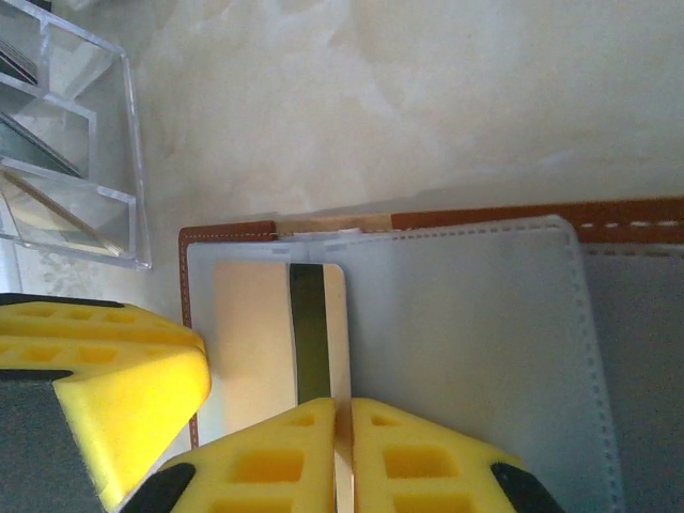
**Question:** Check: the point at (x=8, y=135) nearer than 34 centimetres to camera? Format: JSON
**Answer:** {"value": true}

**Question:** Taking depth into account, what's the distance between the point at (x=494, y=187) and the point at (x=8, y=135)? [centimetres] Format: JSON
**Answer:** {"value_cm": 17.9}

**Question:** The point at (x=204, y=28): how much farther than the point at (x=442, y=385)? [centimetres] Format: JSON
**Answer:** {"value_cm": 5.1}

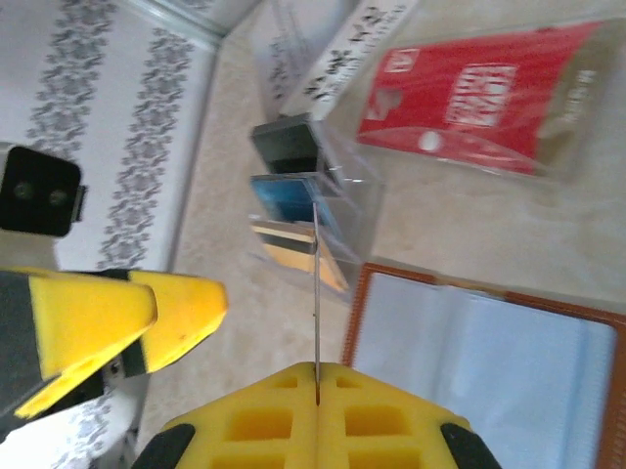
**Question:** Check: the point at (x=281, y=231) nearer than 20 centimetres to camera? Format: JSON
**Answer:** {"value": false}

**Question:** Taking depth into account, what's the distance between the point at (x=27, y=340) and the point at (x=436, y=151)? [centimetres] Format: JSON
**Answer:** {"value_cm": 22.1}

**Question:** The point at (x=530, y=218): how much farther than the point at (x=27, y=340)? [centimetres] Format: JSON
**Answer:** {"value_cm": 6.8}

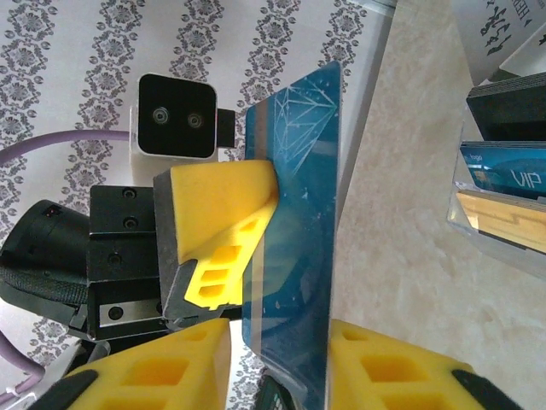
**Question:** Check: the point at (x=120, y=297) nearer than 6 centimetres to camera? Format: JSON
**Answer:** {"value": false}

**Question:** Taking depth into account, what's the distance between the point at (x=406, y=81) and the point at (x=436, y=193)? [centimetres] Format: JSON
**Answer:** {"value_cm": 21.6}

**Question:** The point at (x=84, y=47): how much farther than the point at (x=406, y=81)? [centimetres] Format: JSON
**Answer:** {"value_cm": 7.8}

